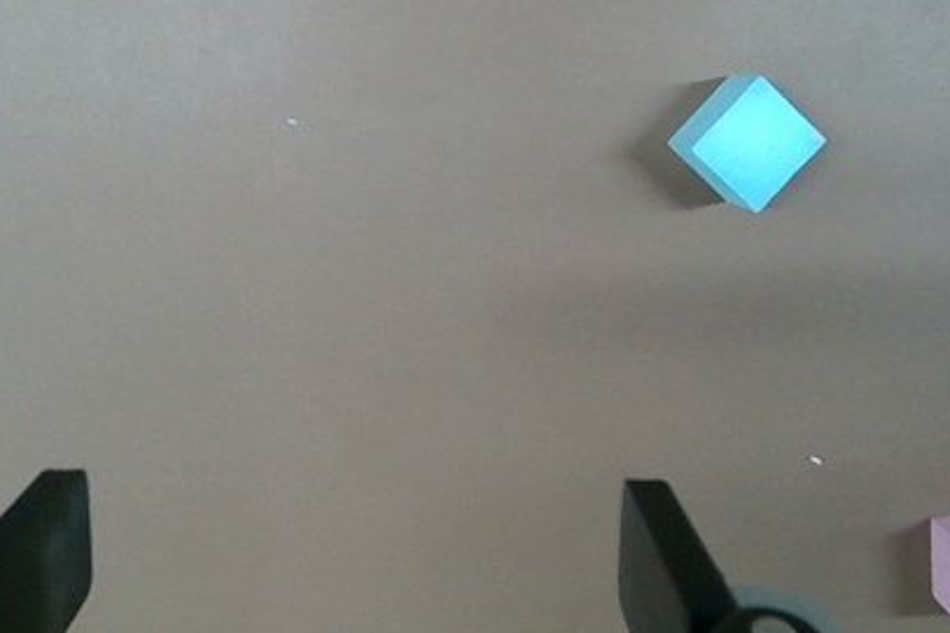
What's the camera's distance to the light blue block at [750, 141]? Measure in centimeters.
55.1 centimeters.

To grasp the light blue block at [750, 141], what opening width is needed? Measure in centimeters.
I'd put it at 7.2 centimeters.

